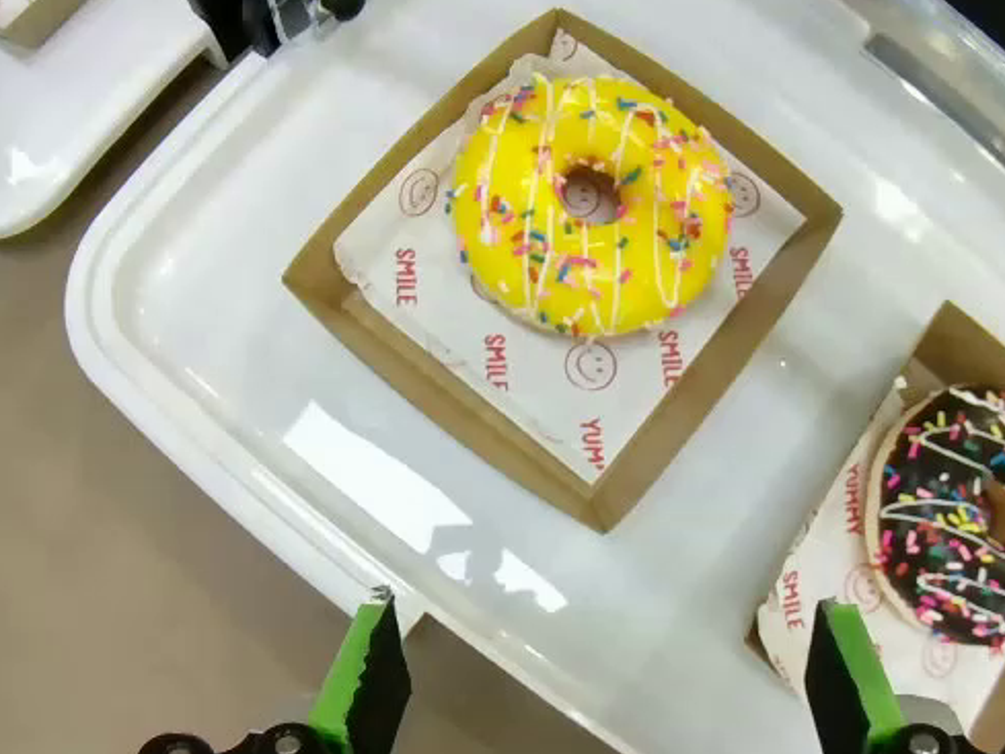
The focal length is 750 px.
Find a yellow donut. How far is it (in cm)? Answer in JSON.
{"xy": [574, 276], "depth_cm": 22.6}
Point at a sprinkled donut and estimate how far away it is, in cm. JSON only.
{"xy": [979, 516], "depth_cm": 22.4}
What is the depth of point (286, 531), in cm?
21.5
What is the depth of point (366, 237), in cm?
23.9
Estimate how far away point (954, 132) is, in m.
0.279
